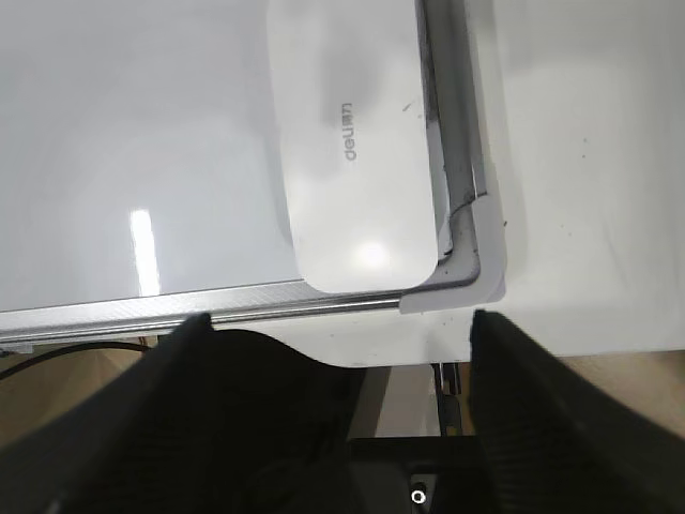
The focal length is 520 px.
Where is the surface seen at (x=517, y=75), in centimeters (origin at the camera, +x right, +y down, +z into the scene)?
(7.7, -7.2, 23.7)

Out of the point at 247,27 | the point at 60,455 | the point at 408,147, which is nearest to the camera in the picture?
the point at 60,455

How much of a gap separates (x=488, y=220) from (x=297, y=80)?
0.332 feet

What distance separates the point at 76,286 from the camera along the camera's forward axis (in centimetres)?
28.5

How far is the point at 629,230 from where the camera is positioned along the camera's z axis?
0.777 ft

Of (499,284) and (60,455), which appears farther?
(499,284)

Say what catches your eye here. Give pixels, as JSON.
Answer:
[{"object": "thin dark cable", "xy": [78, 347]}]

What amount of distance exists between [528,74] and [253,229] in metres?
0.147

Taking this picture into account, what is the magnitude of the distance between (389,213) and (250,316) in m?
0.092

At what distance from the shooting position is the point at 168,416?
0.091 metres

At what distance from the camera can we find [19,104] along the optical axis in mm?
280

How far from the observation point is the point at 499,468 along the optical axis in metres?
0.103

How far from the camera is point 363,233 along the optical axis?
0.218 metres

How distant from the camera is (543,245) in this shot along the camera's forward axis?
24.4 cm

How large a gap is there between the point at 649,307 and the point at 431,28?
15.9cm

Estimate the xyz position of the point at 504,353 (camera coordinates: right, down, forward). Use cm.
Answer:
(3.0, 2.2, 10.0)

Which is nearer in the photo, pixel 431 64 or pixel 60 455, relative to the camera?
pixel 60 455

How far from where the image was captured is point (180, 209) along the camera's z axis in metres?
0.268
